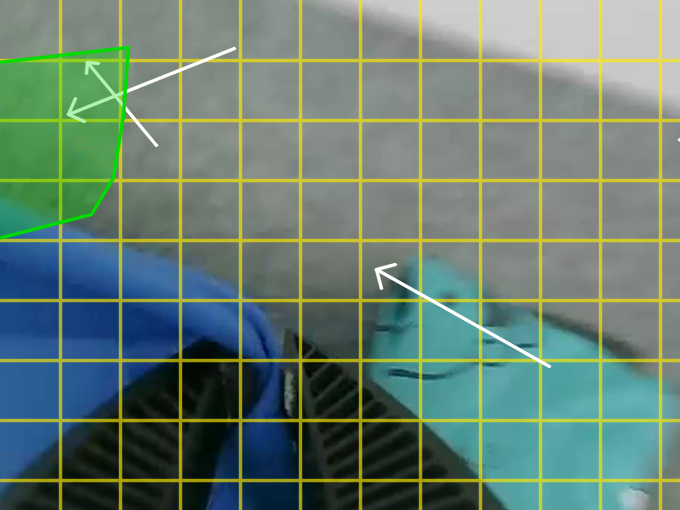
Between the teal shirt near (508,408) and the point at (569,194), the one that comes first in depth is the teal shirt near (508,408).
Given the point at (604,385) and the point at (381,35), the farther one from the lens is the point at (381,35).
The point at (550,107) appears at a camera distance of 51.6 cm.
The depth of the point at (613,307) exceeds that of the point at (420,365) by 11.6 cm.
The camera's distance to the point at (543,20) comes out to 50.2 cm.
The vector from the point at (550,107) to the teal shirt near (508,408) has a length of 26.4 cm.
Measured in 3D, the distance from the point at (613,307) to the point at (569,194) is 8.3 cm.
